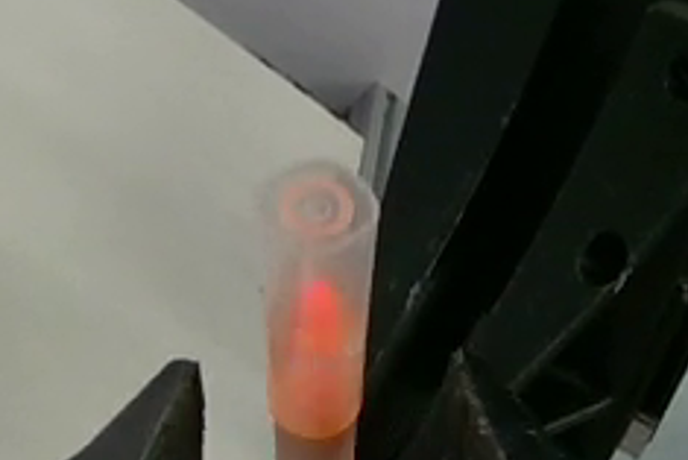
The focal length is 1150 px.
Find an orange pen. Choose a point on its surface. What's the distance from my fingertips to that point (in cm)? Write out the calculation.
Where the fingertips would meet: pixel (317, 382), depth ≈ 14.9 cm
Orange pen: pixel (317, 212), depth ≈ 11.8 cm
Forward = object depth - fingertip depth = 11.8 - 14.9 = -3.1 cm
Right of the fingertips ≈ 0.0 cm
Down from the fingertips ≈ -2.1 cm
Straight-line distance = sqrt(forward^2 + right^2 + down^2) = sqrt((-3.1)^2 + 0.0^2 + (-2.1)^2) = 3.7 cm
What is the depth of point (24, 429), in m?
0.449
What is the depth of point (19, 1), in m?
0.613
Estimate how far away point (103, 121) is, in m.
0.597
